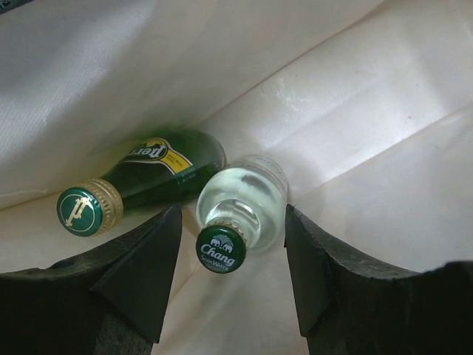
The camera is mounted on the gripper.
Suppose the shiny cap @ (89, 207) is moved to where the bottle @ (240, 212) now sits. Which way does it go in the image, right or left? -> Right
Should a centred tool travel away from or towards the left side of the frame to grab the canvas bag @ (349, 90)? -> Away from
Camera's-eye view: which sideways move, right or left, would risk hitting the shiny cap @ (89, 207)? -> Left
